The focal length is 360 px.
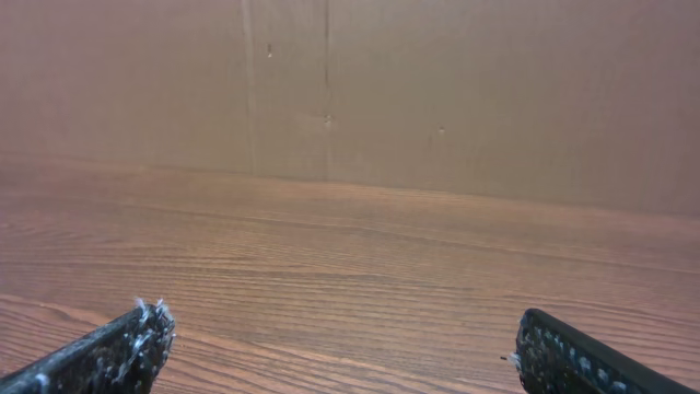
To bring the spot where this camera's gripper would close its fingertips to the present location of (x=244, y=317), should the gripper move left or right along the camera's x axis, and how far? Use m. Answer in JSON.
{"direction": "left", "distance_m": 0.101}

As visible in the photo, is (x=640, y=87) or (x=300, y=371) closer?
(x=300, y=371)

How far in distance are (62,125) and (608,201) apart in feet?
3.44

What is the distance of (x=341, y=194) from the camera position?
610mm

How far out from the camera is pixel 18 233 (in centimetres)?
48.6

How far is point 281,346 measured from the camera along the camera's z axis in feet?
1.04

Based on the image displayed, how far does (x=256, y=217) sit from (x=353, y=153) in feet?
0.68

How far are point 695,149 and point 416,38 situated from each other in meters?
0.45

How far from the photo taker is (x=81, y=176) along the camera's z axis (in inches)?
26.46

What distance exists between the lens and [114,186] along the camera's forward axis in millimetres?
631

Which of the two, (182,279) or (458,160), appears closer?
(182,279)

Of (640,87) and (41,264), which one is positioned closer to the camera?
(41,264)

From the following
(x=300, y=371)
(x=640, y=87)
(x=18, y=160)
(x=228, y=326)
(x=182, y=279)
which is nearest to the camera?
(x=300, y=371)

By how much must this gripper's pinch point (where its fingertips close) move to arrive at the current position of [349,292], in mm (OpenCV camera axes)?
(3, 71, 289)

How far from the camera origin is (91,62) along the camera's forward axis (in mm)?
666

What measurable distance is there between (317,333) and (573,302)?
27.0cm

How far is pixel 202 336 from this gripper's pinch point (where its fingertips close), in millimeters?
285

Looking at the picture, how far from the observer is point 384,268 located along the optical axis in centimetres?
42.3

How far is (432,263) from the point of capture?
1.422ft

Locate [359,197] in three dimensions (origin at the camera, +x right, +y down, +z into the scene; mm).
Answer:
(21, 4, 602)

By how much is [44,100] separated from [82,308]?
59.1 cm

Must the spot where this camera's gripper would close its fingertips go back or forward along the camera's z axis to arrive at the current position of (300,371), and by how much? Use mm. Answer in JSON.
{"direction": "forward", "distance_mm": 200}

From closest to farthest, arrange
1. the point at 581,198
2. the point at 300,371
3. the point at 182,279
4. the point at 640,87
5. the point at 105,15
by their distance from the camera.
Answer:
the point at 300,371 < the point at 182,279 < the point at 640,87 < the point at 581,198 < the point at 105,15

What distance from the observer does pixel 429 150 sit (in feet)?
1.98

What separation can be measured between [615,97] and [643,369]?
0.59 meters

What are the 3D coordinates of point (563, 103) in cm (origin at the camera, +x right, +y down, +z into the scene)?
(32.9, -13.9, 53.4)

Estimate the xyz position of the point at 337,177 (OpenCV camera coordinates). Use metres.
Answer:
(-0.018, -0.032, 0.657)
